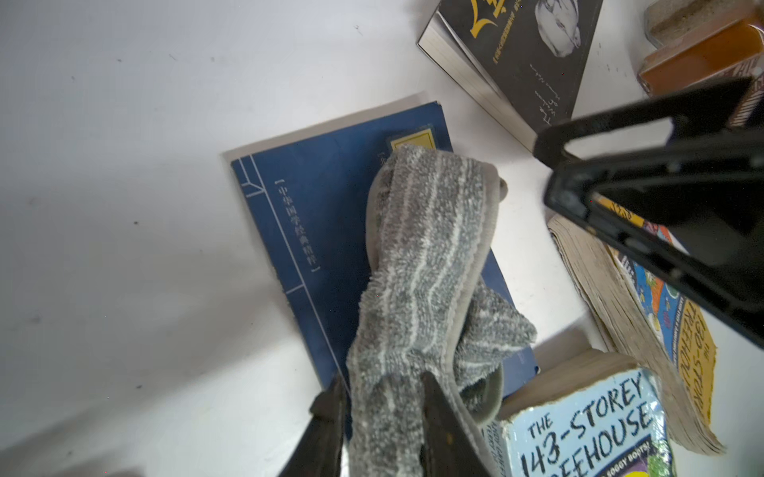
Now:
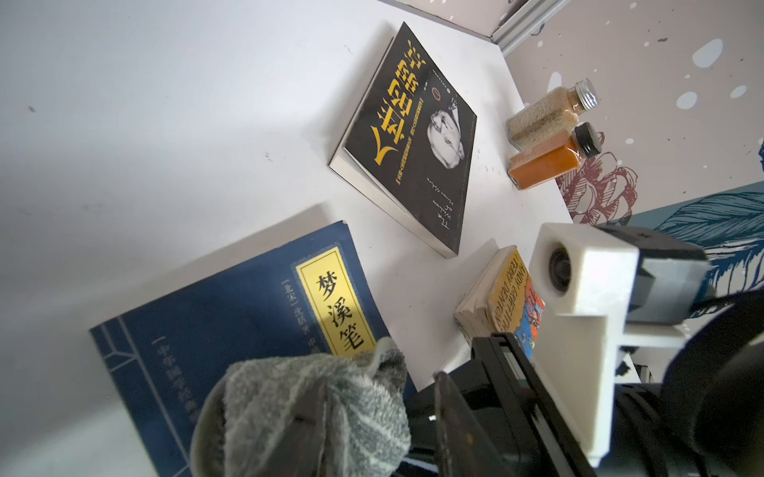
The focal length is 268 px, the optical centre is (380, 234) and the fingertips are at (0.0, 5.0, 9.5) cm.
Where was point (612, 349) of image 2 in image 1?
out of view
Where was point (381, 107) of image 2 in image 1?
out of view
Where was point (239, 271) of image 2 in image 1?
[341, 137]
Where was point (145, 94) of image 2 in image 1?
out of view
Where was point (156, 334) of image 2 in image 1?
[277, 176]
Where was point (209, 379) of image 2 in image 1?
[318, 224]
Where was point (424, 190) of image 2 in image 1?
[525, 77]
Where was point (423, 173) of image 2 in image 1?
[526, 58]
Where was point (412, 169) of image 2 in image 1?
[513, 50]
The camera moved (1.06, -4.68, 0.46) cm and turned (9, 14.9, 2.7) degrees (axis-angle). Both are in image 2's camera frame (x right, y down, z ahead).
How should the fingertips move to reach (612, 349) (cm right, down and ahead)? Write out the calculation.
In image 1: out of view, so can't triangulate
Depth ≈ 10.3 cm
Right of the camera ≈ 8.9 cm
Down from the camera ≈ 4.2 cm
From the fingertips = (right, down, depth) − fingertips = (8.9, 4.2, 10.3) − (0.0, 5.0, 9.5) = (8.9, -0.8, 0.8) cm
Would the fingertips close on that exact spot? no
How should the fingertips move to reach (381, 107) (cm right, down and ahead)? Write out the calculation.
In image 1: out of view, so can't triangulate
Depth ≈ 23.8 cm
Right of the camera ≈ 0.0 cm
Down from the camera ≈ -10.6 cm
From the fingertips = (right, down, depth) − fingertips = (0.0, -10.6, 23.8) − (0.0, 5.0, 9.5) = (0.0, -15.6, 14.3) cm
Would the fingertips close on that exact spot? no
